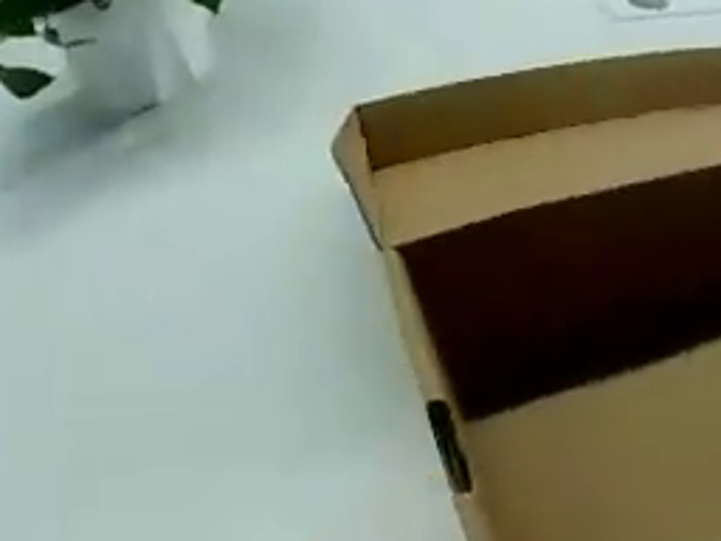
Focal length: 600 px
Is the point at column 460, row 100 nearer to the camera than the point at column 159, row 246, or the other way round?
point at column 460, row 100

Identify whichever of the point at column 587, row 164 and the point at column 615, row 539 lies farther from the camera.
point at column 587, row 164

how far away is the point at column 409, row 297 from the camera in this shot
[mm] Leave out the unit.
189

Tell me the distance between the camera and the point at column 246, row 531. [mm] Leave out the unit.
243

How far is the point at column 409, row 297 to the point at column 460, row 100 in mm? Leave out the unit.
180

